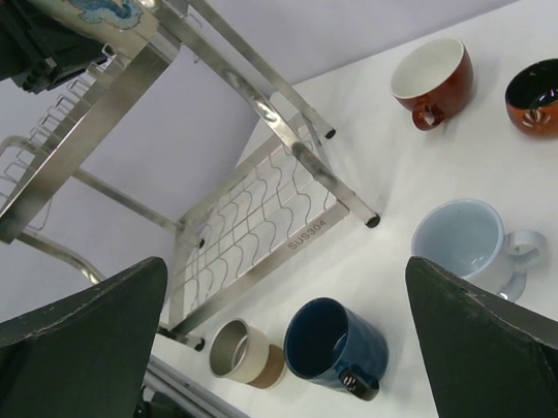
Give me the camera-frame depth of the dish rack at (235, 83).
~48.1 centimeters.
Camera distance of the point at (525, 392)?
~7.3 centimeters.
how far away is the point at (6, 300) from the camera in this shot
~75.5 centimeters.
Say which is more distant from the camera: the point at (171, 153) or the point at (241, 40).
The point at (171, 153).
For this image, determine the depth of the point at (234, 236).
~74.6 centimeters.
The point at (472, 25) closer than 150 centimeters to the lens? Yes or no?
Yes.
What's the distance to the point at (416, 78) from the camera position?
~59.4 centimeters.
